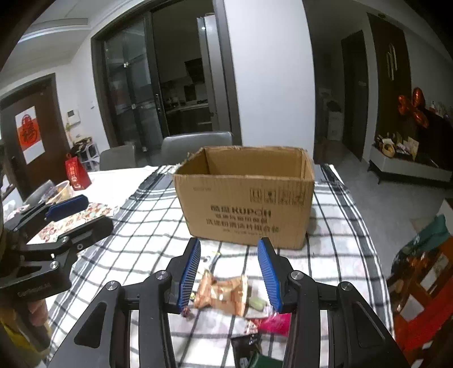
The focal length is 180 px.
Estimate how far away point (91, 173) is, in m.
0.91
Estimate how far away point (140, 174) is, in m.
0.71
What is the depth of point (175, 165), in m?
0.72
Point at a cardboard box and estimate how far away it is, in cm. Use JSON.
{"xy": [238, 194], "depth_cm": 26.7}
